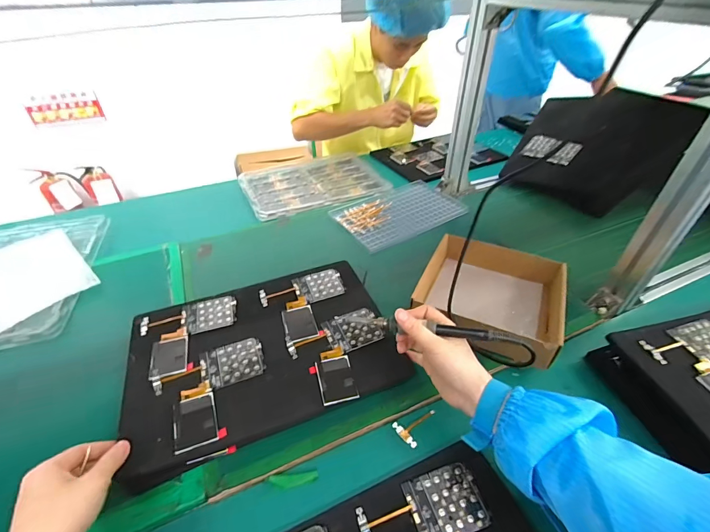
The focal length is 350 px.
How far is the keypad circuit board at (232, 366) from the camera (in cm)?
45.9
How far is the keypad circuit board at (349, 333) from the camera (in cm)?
50.1
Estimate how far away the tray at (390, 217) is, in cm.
81.3
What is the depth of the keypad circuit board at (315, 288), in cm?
57.5
